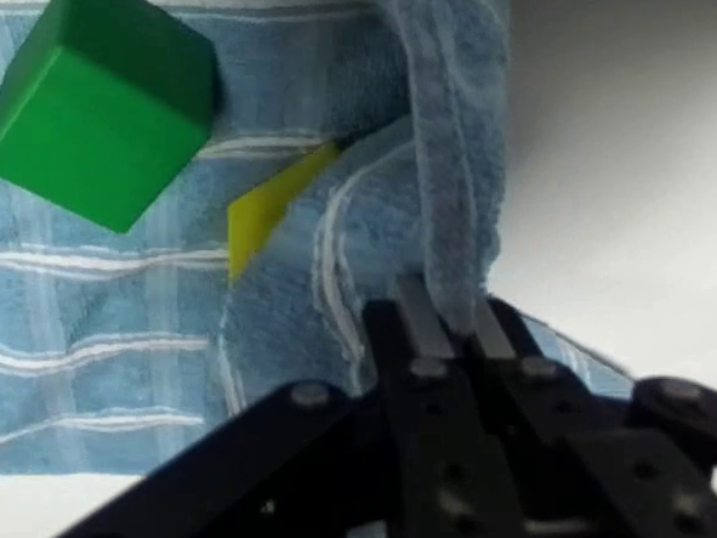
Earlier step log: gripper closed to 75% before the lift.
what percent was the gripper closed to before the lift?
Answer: The gripper was closed to 75% before the lift.
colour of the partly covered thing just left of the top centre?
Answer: yellow
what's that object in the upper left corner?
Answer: It's a green cube.
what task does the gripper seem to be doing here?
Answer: lifting or folding a striped cloth
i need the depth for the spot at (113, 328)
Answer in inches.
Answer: 13.9 in
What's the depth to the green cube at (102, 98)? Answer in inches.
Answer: 8.6 in
